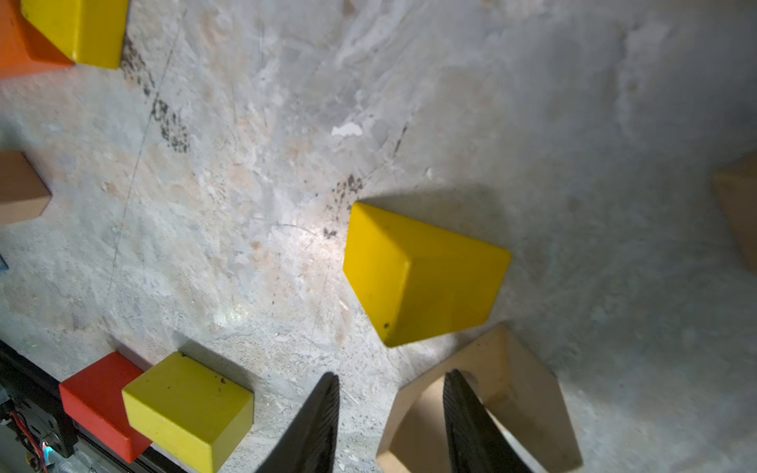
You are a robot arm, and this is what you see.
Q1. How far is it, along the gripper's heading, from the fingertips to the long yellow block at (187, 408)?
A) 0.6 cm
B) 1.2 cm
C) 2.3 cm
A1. C

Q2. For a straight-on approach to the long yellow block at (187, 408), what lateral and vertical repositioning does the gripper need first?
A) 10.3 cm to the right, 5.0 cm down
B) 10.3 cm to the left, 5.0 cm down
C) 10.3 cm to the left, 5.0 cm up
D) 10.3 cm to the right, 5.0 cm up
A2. B

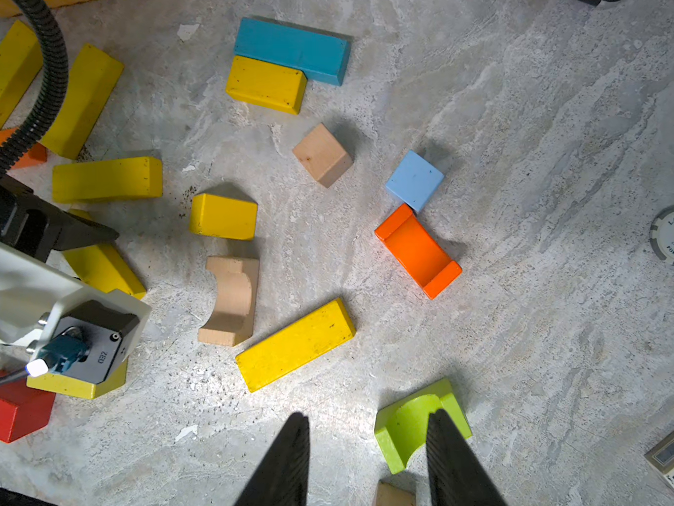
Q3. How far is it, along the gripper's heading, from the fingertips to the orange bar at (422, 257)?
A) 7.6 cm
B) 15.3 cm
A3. B

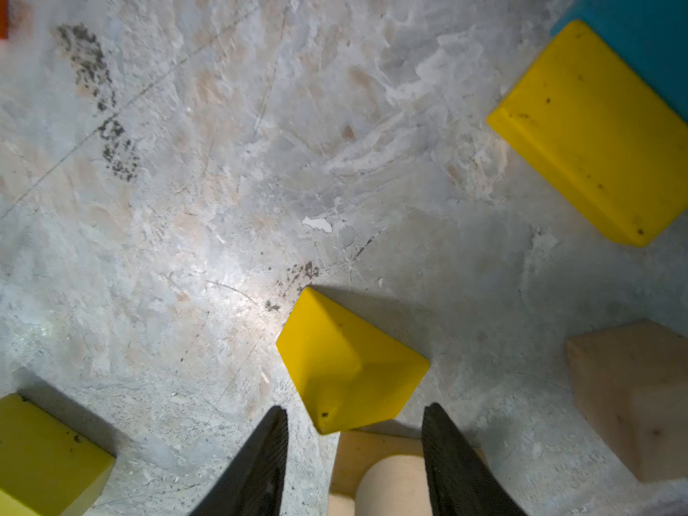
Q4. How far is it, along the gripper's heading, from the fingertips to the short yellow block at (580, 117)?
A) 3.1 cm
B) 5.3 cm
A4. A

